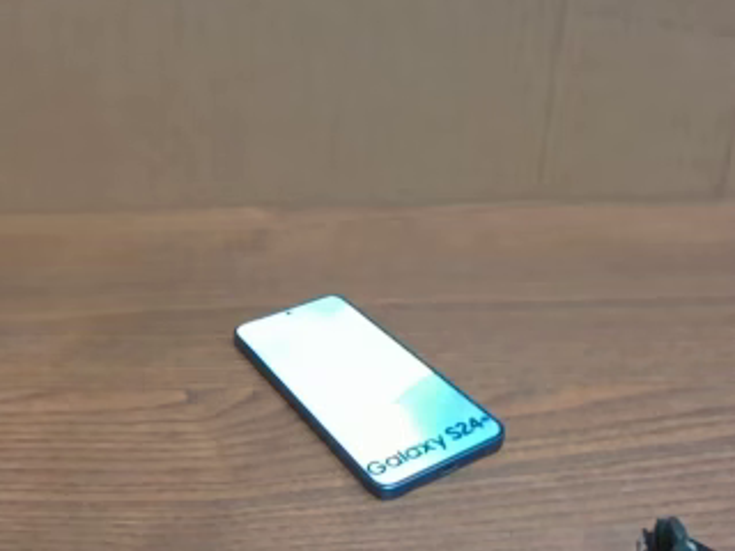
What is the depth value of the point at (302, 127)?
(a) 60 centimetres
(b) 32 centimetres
(a)

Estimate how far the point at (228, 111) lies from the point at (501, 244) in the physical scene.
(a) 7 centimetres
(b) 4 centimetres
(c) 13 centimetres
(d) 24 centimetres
(d)

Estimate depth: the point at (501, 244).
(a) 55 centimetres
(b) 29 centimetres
(a)

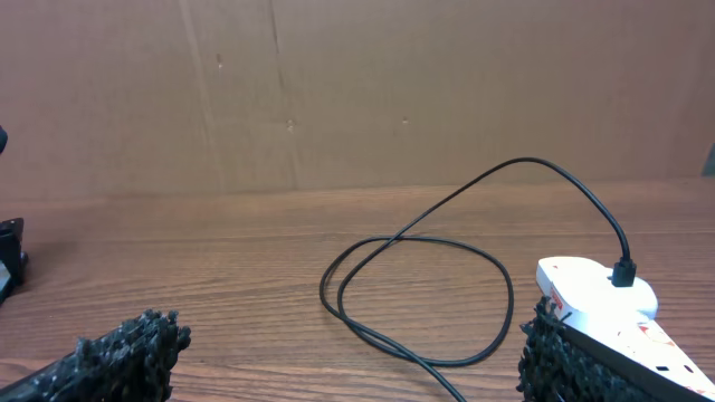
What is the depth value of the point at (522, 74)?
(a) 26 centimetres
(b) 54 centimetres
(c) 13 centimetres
(b)

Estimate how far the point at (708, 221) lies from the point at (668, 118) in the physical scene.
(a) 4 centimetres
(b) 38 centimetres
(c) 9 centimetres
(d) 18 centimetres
(d)

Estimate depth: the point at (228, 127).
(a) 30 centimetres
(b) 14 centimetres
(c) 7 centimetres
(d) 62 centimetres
(d)

